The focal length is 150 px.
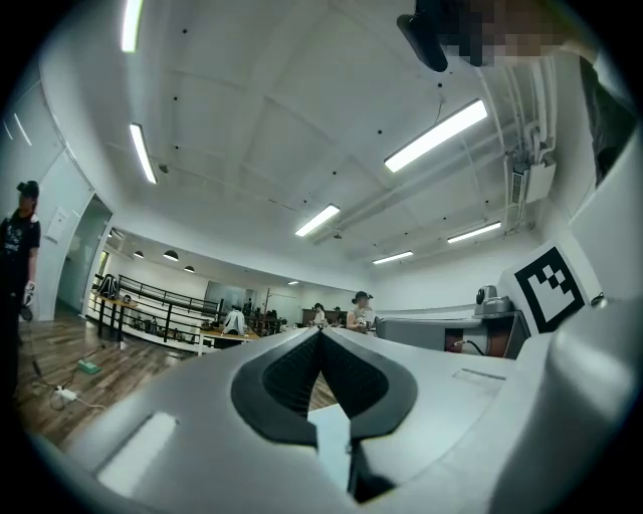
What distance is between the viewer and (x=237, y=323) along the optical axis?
212.6cm

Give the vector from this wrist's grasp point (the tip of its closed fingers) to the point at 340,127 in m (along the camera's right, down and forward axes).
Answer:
(0.256, -1.869, 1.678)

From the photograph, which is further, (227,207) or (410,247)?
(410,247)

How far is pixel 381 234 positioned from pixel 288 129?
3264mm

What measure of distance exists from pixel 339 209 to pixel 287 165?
1282 millimetres

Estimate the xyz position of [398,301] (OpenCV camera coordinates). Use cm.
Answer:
(266.1, 163.5, 481.0)

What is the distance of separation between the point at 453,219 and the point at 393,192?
184.2cm

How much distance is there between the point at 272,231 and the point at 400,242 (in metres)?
3.656

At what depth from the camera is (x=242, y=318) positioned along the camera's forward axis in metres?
2.201

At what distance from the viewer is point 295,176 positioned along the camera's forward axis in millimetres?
2674

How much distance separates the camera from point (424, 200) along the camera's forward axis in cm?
269.1

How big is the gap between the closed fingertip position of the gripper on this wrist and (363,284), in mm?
5976

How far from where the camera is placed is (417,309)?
4272mm

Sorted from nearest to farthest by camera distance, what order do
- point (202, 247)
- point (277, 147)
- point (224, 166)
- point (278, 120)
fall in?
point (278, 120) < point (277, 147) < point (224, 166) < point (202, 247)

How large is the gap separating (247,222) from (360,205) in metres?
2.837

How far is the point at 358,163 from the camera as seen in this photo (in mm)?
2297

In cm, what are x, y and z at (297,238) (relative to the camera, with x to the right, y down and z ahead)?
(-71.3, -49.1, 450.6)

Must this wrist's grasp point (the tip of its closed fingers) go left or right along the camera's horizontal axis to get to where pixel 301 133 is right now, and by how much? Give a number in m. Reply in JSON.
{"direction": "left", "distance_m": 0.302}

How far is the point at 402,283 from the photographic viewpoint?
191.74 inches

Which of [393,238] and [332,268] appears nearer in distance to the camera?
[393,238]

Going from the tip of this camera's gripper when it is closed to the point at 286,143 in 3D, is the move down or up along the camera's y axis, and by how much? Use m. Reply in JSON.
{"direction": "up", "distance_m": 1.834}

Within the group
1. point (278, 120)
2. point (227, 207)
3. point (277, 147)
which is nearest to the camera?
point (278, 120)

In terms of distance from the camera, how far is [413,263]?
4.738m

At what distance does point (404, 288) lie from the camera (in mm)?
4766

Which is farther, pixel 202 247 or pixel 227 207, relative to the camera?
pixel 227 207

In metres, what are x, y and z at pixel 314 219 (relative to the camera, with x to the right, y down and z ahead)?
(-0.111, -0.595, 2.501)

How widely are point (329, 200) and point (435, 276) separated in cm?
402.8
